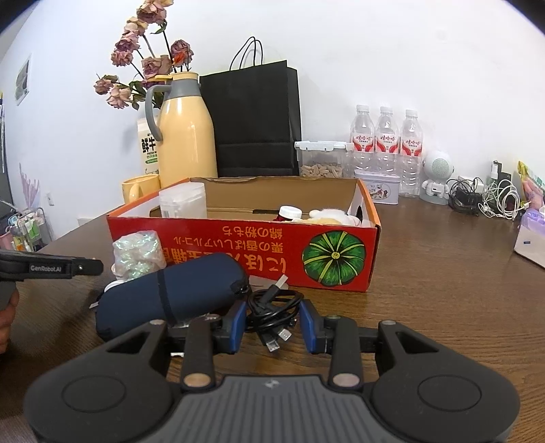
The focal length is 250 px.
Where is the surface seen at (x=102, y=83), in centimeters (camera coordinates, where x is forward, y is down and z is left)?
(51.9, -49.3, 52.0)

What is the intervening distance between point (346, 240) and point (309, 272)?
0.049m

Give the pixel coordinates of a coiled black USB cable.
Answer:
(272, 306)

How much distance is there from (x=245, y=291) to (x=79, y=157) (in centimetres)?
127.6

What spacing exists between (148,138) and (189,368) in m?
0.686

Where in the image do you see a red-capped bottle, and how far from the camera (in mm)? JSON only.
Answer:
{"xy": [290, 212], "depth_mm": 325}

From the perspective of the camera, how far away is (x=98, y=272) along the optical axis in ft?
0.708

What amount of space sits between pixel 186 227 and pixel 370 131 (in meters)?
0.515

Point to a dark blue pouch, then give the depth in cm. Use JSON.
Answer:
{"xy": [170, 296], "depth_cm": 18.3}

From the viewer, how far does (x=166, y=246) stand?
274mm

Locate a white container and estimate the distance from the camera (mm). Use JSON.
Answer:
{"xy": [184, 201], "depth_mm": 305}

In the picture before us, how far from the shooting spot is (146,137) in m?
0.575

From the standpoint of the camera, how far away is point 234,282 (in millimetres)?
198

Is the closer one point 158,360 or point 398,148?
point 158,360

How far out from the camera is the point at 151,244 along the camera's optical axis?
9.31 inches

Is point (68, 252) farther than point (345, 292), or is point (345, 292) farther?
point (68, 252)

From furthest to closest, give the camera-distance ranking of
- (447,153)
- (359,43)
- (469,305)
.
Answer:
(447,153) → (359,43) → (469,305)

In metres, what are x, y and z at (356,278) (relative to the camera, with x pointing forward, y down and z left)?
(0.237, 0.031, -0.081)

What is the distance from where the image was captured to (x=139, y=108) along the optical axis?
740 mm

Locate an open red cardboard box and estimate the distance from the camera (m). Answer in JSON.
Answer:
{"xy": [238, 248], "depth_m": 0.251}

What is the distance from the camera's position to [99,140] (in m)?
0.850

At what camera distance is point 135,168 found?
851 millimetres
